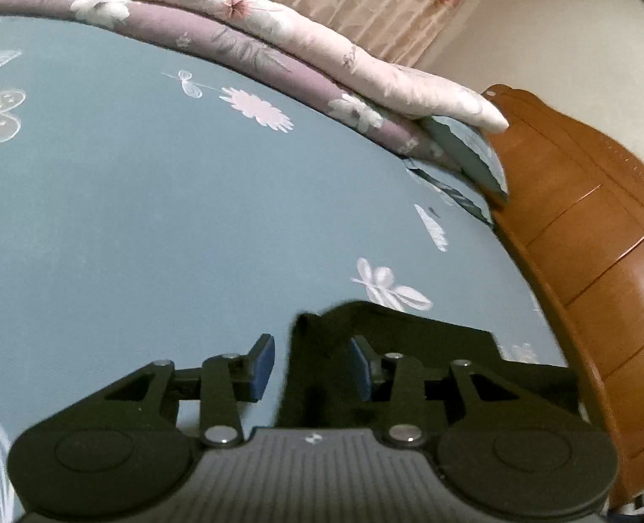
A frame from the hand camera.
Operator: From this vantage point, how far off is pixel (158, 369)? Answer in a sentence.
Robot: The z-distance from the camera to pixel (158, 369) is 8.6 cm.
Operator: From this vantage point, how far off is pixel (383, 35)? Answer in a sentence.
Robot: The z-distance from the camera to pixel (383, 35) is 176.2 cm.
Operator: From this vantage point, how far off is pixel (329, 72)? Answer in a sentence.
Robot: The z-distance from the camera to pixel (329, 72) is 70.0 cm.
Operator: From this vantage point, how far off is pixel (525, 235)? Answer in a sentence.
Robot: The z-distance from the camera to pixel (525, 235) is 90.3 cm.
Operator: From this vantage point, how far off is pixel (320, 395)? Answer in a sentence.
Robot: The z-distance from the camera to pixel (320, 395) is 19.2 cm.
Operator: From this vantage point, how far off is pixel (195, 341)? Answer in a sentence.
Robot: The z-distance from the camera to pixel (195, 341) is 17.4 cm.
